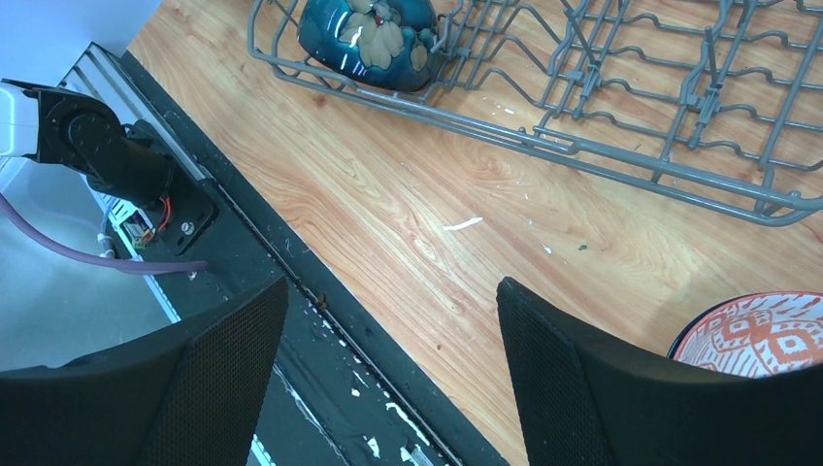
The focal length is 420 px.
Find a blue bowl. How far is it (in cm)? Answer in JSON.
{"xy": [370, 38], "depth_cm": 30.4}
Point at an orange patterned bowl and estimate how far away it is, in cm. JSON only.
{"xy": [755, 337], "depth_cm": 23.8}
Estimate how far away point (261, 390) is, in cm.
12.4
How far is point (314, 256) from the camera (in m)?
0.400
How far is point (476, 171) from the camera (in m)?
0.359
